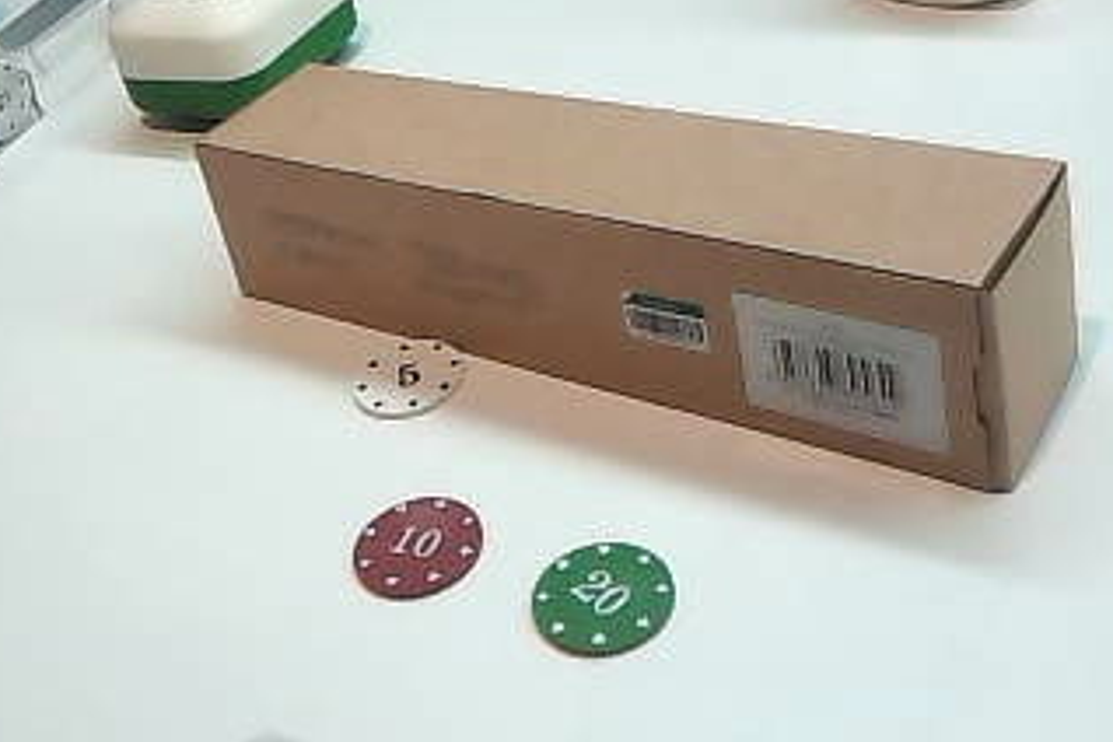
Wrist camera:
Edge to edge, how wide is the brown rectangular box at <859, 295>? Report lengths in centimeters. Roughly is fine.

Best guess: 9 cm.

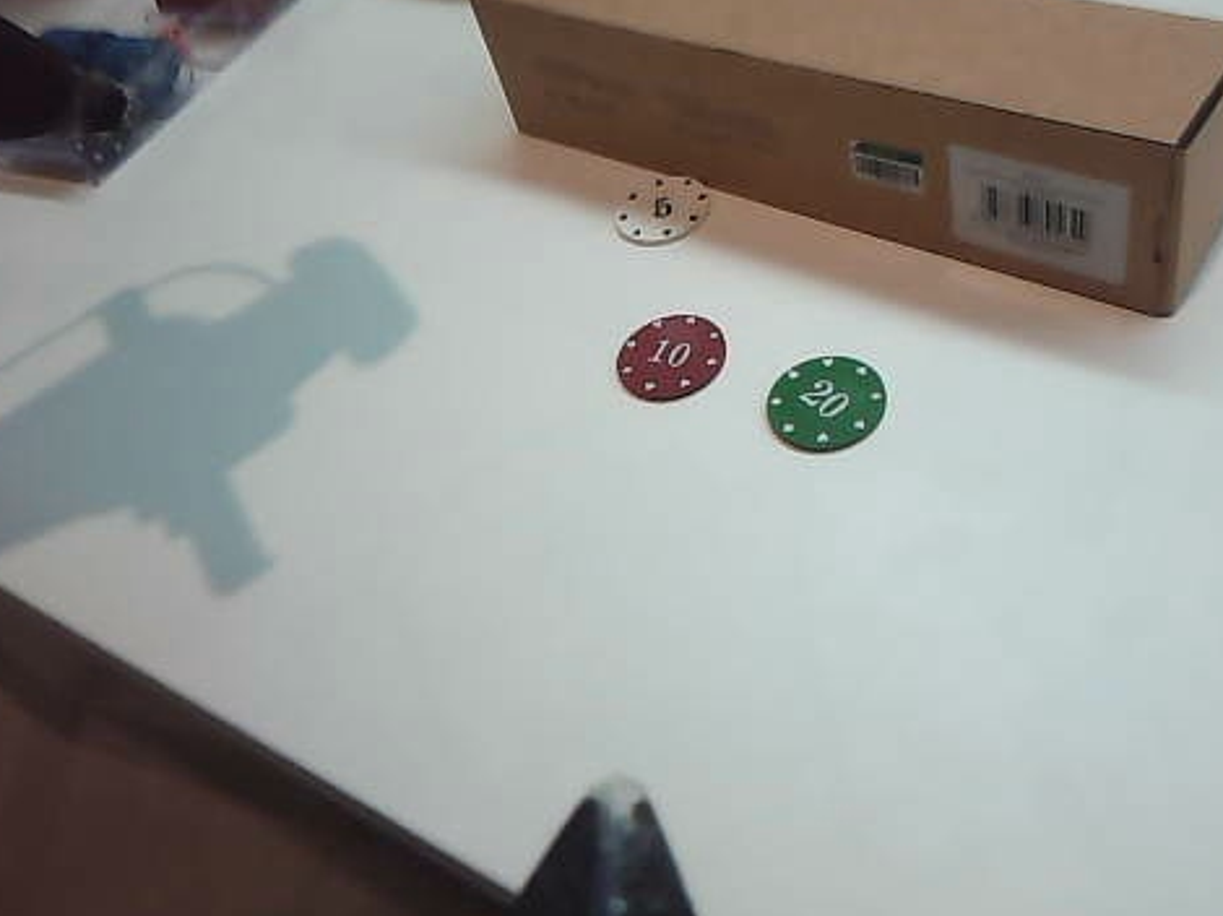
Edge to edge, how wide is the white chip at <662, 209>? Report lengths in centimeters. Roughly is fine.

Best guess: 4 cm.

